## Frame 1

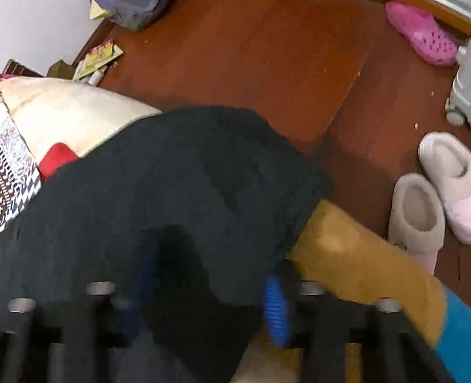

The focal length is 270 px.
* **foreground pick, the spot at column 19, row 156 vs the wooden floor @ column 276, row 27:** the spot at column 19, row 156
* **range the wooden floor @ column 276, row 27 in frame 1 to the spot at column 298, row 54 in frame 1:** 145 mm
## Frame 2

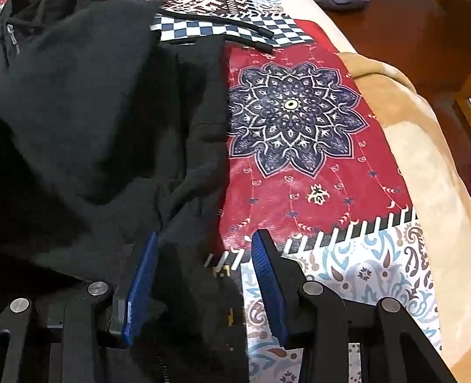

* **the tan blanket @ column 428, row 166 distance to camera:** 167 mm
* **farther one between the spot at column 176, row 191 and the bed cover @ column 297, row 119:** the bed cover @ column 297, row 119
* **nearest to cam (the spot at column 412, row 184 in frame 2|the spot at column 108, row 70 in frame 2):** the spot at column 108, row 70 in frame 2
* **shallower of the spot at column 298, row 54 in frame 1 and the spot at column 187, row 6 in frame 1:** the spot at column 298, row 54 in frame 1
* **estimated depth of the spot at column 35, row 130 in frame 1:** 270 mm
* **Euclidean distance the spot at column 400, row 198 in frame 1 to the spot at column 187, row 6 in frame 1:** 1020 mm
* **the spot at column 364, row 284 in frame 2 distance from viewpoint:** 140 mm
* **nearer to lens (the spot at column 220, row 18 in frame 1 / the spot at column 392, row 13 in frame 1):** the spot at column 392, row 13 in frame 1
